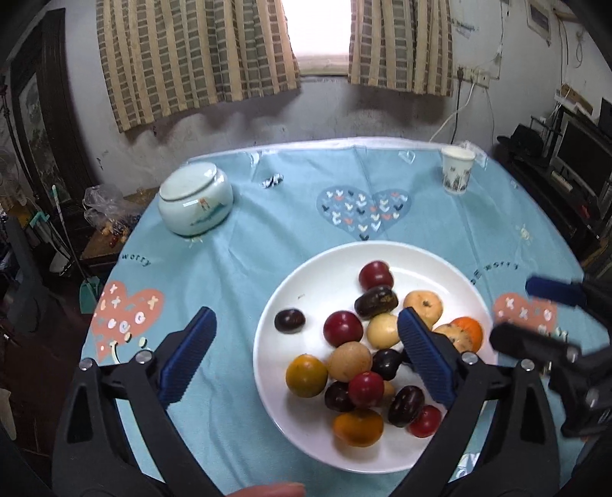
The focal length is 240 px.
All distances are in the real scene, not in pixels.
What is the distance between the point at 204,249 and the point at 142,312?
0.139 m

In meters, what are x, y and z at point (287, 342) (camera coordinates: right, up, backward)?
(-0.019, -0.104, -0.229)

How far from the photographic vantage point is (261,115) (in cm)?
90.6

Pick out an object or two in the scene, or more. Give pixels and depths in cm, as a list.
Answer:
- fruits (360, 356): 17.7 cm
- plate (306, 275): 26.6 cm
- lone dark plum (290, 320): 22.7 cm

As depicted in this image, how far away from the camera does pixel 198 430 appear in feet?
0.533

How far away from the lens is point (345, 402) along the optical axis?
16.6 centimetres

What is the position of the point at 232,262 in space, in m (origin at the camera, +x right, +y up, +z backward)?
(-0.102, -0.027, -0.314)

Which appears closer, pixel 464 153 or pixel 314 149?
pixel 464 153

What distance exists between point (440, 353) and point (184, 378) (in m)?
0.100

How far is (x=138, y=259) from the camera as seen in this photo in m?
0.322

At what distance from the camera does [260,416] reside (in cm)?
18.0

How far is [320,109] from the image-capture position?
89.9 cm

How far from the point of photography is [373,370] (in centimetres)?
18.7

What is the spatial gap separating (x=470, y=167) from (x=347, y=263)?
0.322m

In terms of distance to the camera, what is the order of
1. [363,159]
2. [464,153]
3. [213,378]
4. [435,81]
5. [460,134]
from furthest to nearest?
[460,134], [435,81], [363,159], [464,153], [213,378]

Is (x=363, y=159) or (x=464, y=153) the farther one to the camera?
(x=363, y=159)

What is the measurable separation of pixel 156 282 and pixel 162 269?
2.5 centimetres

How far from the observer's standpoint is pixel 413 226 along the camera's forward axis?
345mm
